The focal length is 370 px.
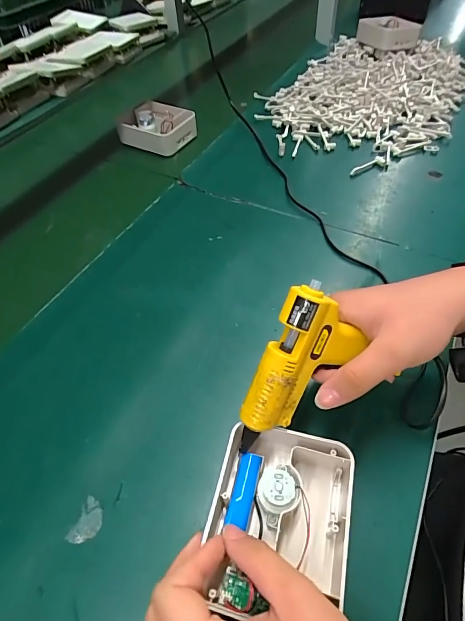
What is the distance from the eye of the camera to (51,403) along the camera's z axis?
0.39m

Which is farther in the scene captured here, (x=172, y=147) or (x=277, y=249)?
(x=172, y=147)

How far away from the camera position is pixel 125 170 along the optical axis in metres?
0.64

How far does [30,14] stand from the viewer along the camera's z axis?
1.14 metres

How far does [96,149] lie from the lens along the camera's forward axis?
70.0cm

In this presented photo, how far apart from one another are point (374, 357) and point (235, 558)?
0.16 metres

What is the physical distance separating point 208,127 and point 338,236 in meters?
0.74

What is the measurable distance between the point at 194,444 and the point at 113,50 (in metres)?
0.99

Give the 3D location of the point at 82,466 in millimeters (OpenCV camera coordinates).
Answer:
(-146, 152, 363)

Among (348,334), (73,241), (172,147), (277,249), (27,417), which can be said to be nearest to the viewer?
(348,334)

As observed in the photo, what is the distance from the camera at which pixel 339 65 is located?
0.81 meters

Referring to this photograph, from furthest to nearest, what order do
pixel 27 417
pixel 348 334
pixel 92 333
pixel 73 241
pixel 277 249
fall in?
pixel 73 241, pixel 277 249, pixel 92 333, pixel 27 417, pixel 348 334

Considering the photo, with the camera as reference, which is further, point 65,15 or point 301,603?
point 65,15

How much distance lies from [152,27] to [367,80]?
0.66 m

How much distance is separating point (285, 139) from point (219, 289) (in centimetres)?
36.1

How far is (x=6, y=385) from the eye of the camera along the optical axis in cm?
38.7

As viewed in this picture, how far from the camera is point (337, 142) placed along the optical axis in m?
0.64

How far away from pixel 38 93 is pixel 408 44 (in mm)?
830

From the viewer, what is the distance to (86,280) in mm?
473

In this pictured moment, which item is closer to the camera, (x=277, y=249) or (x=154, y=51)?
(x=277, y=249)

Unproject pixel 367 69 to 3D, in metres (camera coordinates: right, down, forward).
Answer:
(0.283, -0.504, 0.780)

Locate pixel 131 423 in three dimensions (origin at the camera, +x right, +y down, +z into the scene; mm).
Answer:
(-105, 117, 386)

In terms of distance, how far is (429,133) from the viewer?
25.36 inches
